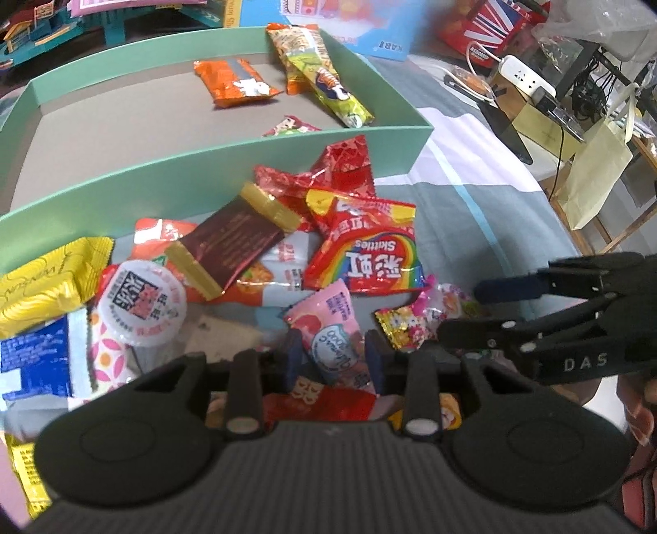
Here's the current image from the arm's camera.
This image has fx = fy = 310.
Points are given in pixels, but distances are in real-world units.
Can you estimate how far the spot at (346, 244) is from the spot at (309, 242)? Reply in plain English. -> I'd say 2.9 centimeters.
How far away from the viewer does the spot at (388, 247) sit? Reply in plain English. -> I'd say 18.7 centimeters.
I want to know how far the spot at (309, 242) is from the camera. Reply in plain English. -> Close to 19.7 centimeters.
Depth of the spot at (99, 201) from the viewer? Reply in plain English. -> About 13.9 centimeters.
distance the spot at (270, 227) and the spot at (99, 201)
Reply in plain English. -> Approximately 10.8 centimeters.
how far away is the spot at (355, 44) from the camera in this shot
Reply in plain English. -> That's 41.1 centimeters.
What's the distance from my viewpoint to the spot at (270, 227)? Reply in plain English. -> Somewhere near 17.4 centimeters.
